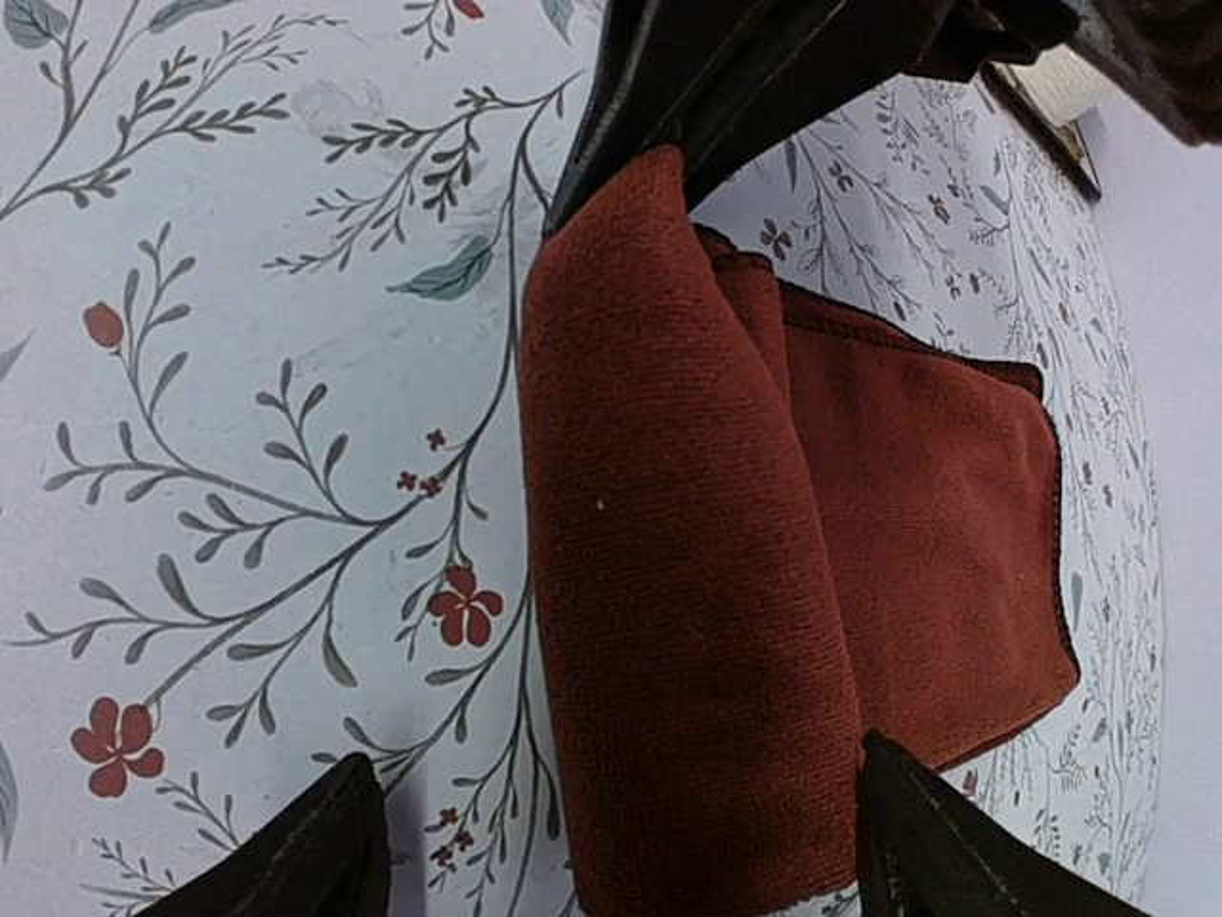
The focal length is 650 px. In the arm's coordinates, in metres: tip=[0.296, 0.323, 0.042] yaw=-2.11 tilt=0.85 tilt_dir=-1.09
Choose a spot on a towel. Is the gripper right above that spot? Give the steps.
Towel: at (795, 507)
Going straight down, the gripper lands at: (622, 787)
Offset right in the picture: about 0.022 m
Offset up in the picture: about 0.043 m
Picture right, in the arm's axes = (cos(yaw), sin(yaw)) = (cos(-2.11), sin(-2.11)) = (-0.513, -0.858)
Picture up, in the arm's axes = (-sin(yaw), cos(yaw)) = (0.858, -0.513)
Move = offset right * picture right + offset up * picture up = 0.022 * (-0.513, -0.858) + 0.043 * (0.858, -0.513) = (0.026, -0.041) m
Target = tip + move = (0.296, 0.323) + (0.026, -0.041) = (0.322, 0.282) m
Distance to move = sqrt(0.026^2 + (-0.041)^2) = 0.049 m
Lined up (within 0.02 m)? 0.049 >= 0.02, so no
